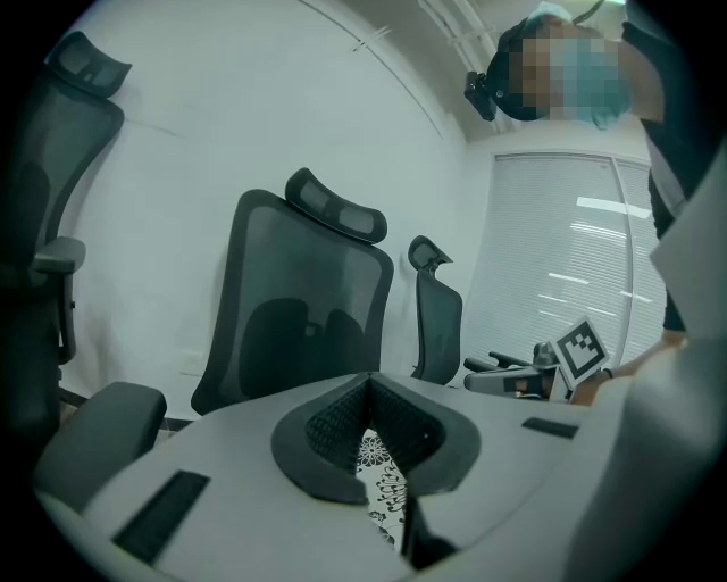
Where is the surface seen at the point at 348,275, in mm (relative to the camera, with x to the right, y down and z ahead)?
(-48, -42, 498)

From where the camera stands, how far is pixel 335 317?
442 millimetres

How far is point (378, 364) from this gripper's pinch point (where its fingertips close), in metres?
0.429

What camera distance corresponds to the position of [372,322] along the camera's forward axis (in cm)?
51.8

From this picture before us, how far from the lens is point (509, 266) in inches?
37.15

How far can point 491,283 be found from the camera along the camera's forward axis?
1.013 m

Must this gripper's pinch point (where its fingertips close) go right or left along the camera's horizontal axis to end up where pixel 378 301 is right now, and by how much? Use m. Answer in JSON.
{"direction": "right", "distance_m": 0.038}

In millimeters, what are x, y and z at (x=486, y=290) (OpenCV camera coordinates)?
(830, 2, 1026)

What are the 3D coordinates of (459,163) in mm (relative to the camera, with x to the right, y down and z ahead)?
(830, -1115, 1189)

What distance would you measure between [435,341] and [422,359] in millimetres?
131

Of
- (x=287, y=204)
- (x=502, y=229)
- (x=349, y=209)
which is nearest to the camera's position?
(x=287, y=204)

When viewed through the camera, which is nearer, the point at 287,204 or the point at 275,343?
the point at 275,343

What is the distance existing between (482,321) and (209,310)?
1.406 m

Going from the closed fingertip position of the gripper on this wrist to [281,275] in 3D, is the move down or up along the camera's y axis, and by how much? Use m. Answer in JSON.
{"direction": "up", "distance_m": 0.087}

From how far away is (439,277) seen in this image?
50.02 inches

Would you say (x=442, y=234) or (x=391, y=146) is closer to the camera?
(x=391, y=146)

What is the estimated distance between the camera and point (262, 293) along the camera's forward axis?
338mm

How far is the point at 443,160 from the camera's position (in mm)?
1046

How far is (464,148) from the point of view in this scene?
121.8cm

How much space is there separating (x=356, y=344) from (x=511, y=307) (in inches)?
41.28

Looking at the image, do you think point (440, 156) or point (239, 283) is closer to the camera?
point (239, 283)

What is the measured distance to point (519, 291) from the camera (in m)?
0.874

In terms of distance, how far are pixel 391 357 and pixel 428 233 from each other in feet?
2.773

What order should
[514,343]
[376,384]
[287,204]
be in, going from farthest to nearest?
[514,343] > [287,204] > [376,384]

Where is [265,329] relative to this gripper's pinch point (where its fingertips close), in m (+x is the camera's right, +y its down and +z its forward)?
(-0.217, 0.029, 0.217)

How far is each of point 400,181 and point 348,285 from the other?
71.0 cm

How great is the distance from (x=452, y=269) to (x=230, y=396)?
4.529 ft
